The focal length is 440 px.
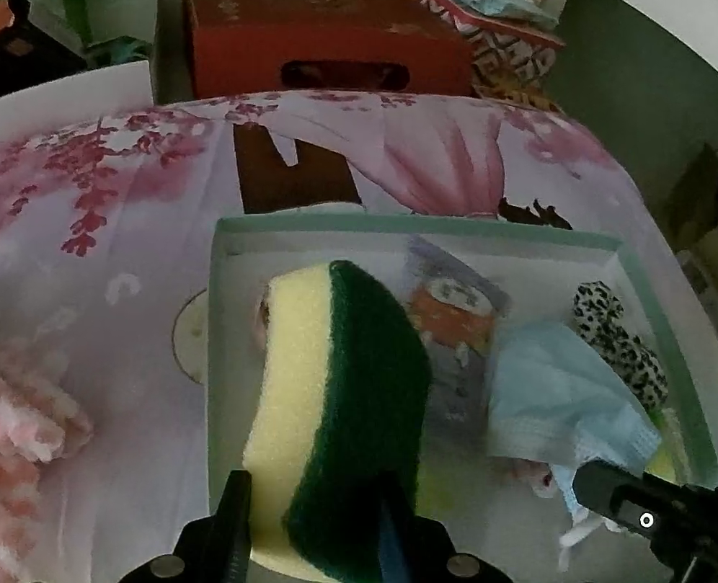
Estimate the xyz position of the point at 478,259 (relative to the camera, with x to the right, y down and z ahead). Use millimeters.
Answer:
(77, -22, 280)

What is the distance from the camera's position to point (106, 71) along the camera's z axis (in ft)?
1.031

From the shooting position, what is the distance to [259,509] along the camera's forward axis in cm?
9.8

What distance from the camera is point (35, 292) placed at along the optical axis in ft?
0.697

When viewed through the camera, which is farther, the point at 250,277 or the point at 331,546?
the point at 250,277

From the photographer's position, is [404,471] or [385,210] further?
[385,210]

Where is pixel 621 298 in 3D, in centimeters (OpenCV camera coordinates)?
(20.0, -0.3, 29.6)

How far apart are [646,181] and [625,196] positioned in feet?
3.749

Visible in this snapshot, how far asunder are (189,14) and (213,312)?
400mm

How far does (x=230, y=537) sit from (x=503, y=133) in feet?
1.376

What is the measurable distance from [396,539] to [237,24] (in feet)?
1.532

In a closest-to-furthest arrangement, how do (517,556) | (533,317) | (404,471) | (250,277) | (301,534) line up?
(301,534)
(404,471)
(517,556)
(250,277)
(533,317)

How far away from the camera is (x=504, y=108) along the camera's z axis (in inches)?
17.68

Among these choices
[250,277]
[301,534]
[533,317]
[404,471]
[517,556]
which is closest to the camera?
[301,534]

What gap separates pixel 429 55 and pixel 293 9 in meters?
0.166

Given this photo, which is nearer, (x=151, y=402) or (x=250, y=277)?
(x=151, y=402)

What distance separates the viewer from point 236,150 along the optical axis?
0.315 metres

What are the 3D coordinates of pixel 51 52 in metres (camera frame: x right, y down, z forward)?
(-0.292, -0.262, 0.322)

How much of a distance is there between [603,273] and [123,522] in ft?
1.147

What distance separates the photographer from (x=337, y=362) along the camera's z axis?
0.391 feet

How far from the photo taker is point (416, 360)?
15.4 cm

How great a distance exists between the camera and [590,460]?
0.147 meters

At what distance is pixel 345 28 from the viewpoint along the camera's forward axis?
1.394ft
